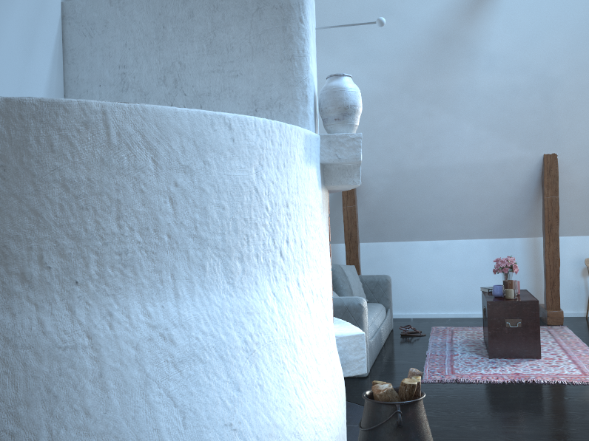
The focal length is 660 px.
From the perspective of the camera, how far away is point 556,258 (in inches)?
281

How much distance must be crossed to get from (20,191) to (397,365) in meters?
4.09

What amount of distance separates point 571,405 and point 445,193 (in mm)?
3779

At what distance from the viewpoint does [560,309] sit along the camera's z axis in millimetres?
7203

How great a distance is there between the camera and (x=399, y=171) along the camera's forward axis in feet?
24.4

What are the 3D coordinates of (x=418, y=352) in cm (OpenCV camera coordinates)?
(112, 120, 592)

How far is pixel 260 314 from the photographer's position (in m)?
2.30

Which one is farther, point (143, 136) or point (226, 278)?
point (226, 278)

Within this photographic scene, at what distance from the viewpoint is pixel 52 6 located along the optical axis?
310 centimetres

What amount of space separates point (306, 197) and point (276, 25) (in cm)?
82

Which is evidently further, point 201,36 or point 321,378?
point 201,36

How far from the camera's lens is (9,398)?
1.78m

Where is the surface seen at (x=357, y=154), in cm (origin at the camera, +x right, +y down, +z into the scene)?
(28, -29, 292)

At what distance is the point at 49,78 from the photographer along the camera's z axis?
3049mm

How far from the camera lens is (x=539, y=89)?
6.51m

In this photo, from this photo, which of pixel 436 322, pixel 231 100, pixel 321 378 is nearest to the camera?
pixel 321 378

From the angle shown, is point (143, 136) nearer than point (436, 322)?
Yes

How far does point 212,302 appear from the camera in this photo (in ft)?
7.13

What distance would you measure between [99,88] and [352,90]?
1.20 metres

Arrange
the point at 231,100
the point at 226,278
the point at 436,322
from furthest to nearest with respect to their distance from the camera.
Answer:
the point at 436,322 → the point at 231,100 → the point at 226,278

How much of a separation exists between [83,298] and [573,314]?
6949mm

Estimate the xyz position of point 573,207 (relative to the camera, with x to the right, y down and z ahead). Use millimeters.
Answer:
(3181, -152, 7381)

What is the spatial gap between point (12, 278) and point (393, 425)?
6.59ft
